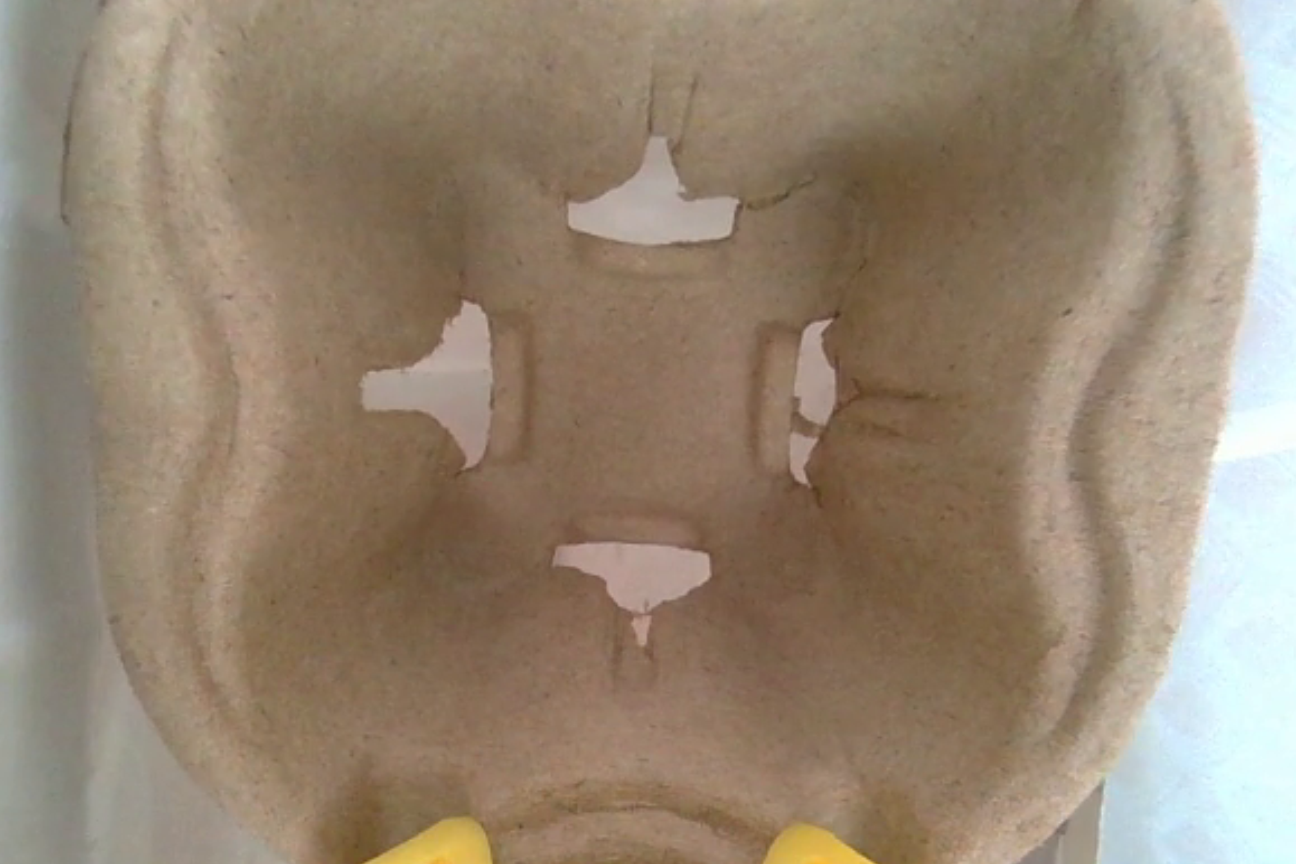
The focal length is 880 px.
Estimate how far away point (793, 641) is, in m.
0.114
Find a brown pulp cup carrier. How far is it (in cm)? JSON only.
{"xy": [641, 446], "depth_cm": 12.4}
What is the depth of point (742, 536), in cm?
12.7
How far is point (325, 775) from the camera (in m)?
0.090
